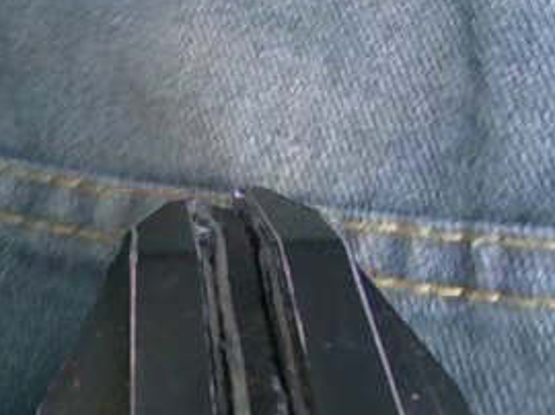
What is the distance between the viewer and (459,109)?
10.0 centimetres

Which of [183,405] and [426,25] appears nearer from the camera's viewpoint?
[183,405]

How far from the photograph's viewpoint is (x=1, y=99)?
10.3 centimetres

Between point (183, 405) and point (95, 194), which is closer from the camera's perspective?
point (183, 405)

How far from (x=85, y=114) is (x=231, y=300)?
42 mm

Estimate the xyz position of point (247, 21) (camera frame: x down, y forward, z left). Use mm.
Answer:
(-25, 106, 4)

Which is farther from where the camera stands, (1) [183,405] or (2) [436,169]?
(2) [436,169]

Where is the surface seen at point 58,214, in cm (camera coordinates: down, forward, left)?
(0.1, 9.9, 2.7)

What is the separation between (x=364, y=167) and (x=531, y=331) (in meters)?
0.026

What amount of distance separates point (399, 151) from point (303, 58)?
0.017m

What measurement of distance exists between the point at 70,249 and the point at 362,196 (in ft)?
0.117

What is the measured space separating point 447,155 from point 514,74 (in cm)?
1.2

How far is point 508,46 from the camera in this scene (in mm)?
100

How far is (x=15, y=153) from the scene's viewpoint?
10.2cm

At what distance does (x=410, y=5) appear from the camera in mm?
104

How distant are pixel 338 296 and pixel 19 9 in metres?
0.063

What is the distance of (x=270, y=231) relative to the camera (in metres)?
0.079

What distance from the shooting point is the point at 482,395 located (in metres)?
0.095

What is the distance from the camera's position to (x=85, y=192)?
0.100 metres

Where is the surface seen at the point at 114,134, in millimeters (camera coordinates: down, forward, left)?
(-9, 102, 21)

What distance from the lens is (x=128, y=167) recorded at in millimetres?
100
